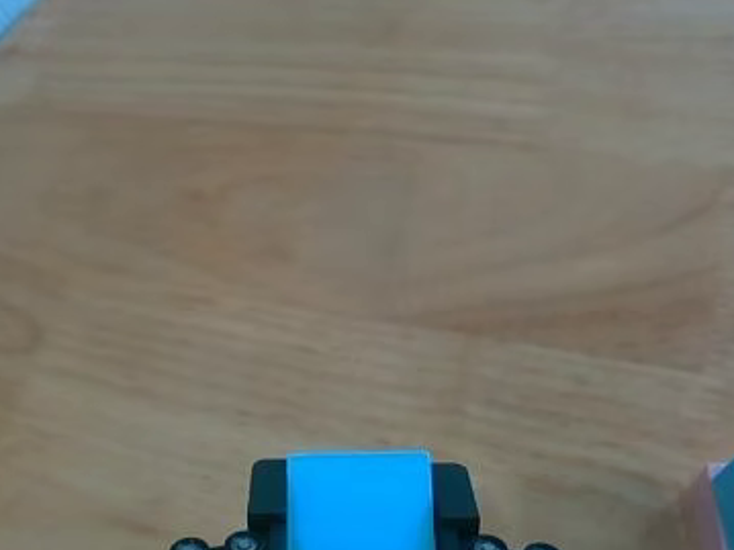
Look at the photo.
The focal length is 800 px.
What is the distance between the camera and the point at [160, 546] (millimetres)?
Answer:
268 millimetres
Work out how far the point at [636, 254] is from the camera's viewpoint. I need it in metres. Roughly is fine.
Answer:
0.28 metres
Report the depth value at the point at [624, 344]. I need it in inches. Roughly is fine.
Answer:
10 inches
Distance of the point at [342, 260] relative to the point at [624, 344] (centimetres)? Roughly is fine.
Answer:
10 centimetres
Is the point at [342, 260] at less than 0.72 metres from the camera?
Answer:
yes
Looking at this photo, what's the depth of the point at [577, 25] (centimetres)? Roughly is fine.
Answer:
32 centimetres
